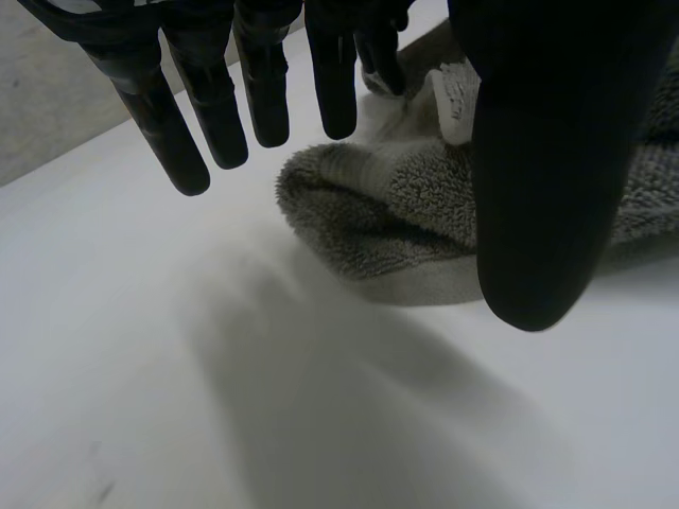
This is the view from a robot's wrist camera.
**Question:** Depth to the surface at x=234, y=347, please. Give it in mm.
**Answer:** 332 mm or so.

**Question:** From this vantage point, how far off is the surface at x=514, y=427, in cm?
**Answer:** I'd estimate 26 cm.

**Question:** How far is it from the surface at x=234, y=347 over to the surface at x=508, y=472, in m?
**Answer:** Somewhere around 0.21 m.

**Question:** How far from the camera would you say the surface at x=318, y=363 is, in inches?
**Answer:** It's 12 in away.

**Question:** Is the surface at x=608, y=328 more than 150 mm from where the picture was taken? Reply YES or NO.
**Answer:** YES.

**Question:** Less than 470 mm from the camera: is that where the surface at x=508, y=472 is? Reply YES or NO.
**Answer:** YES.

